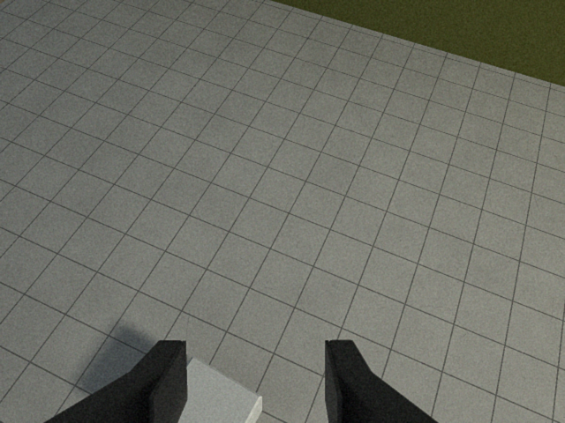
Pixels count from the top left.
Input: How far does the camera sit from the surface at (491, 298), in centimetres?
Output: 41.1 centimetres.
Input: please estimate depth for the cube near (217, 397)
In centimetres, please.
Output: 30.5 centimetres.
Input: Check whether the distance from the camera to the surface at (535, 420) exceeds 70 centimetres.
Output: No.
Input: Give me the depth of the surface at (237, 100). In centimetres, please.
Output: 53.8 centimetres.
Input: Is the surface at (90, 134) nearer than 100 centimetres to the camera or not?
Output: Yes.
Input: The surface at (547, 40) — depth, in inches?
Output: 21.1 inches.
